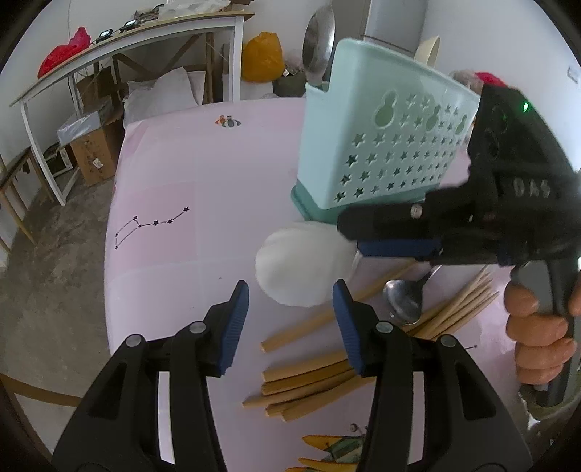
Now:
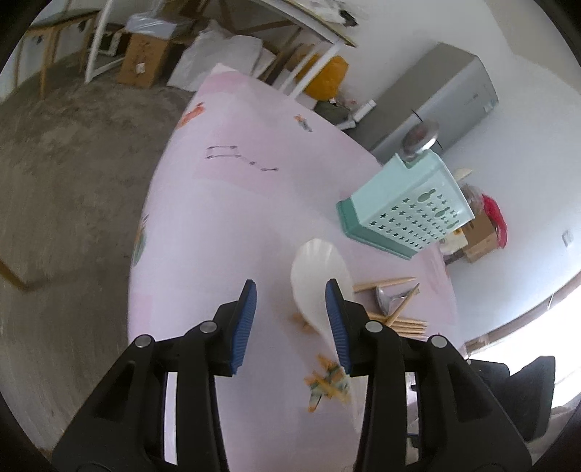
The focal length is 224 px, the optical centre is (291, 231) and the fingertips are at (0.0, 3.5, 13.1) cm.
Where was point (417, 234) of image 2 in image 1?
[421, 166]
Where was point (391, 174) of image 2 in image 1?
[317, 115]
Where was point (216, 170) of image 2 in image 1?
[123, 258]
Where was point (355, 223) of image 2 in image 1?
[317, 211]
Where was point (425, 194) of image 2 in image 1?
[382, 109]
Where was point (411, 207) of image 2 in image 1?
[379, 140]
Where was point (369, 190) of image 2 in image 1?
[308, 156]
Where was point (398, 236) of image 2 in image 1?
[396, 185]
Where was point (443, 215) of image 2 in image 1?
[438, 121]
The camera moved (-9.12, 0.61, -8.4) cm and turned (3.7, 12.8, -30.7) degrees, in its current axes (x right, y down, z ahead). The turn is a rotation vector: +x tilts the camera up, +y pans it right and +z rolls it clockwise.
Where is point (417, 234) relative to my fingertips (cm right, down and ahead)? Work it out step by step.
Same point in image 1: (421, 166)
Lens distortion: significant, but it mostly cancels in the depth
With the camera's turn undone = (421, 166) rotated by (-3.7, -12.8, 30.7) degrees = (371, 241)
Shift in x = 371 - 417 = -46 px
Pixels from centre = 371 - 291 = 80 px
Depth = (focal length * move right - pixels from centre * move ahead) / shift = (224 * (-9.12) - 80 * (-8.4)) / (-46) = (-2042.88 - (-672)) / (-46) = -1370.88 / (-46) = 29.8 cm
Right of the camera: about 18.7 cm
Down from the camera: about 0.5 cm
Offset = (right, down, depth) - fingertips = (18.7, 0.5, 29.8) - (0.0, 3.5, 13.1) = (18.7, -3.0, 16.7) cm
Is that point where the fingertips would close? no
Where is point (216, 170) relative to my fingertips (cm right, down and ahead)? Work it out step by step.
Same point in image 1: (123, 258)
Lens distortion: too large to triangulate
Depth: about 19.4 cm
Right of the camera: about -7.0 cm
Down from the camera: about -5.7 cm
Offset = (right, down, depth) - fingertips = (-7.0, -5.7, 19.4) - (0.0, 3.5, 13.1) = (-7.0, -9.2, 6.3) cm
Is that point where the fingertips would close? no
